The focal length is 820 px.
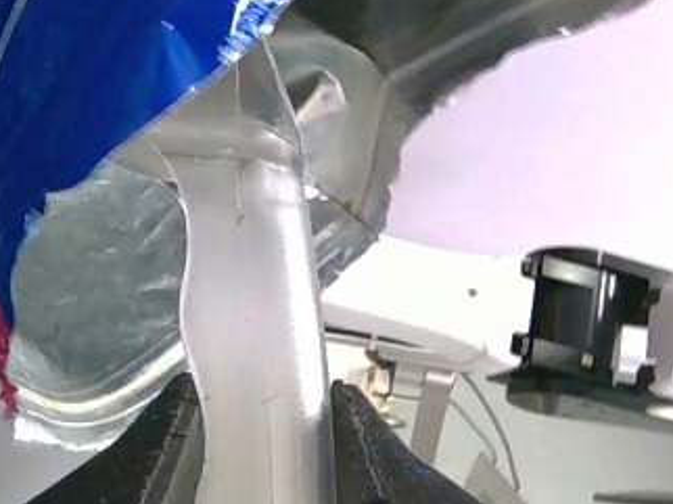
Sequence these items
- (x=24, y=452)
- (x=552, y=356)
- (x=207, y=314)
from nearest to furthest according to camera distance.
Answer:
(x=207, y=314) → (x=552, y=356) → (x=24, y=452)

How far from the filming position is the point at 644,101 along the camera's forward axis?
67.0 cm

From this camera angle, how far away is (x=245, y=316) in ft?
0.432

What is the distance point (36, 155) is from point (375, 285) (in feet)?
1.100

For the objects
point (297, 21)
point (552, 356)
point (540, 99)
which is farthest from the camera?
point (540, 99)

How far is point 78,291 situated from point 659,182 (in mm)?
611

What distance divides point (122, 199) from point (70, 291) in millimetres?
29

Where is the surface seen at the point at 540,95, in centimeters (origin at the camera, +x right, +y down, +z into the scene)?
(16.3, -12.5, 67.9)

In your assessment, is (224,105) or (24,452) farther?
(24,452)

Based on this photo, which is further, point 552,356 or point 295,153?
point 552,356

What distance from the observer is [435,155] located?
28.85 inches

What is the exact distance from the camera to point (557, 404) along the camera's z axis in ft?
1.598

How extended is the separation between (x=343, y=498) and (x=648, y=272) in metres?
0.416

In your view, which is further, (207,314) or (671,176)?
(671,176)

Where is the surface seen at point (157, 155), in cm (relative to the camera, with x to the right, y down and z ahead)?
(-3.1, -1.7, 14.2)

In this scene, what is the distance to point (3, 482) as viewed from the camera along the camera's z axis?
1.891 ft

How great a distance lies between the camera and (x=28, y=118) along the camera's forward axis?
14.0 centimetres

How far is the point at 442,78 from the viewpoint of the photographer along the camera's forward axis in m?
0.234

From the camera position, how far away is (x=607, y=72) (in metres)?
0.658

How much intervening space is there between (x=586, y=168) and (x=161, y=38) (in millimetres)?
646

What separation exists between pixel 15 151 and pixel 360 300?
32.9 cm

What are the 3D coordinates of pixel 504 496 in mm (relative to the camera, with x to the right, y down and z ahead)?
(174, 255, 852)

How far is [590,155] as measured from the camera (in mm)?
710
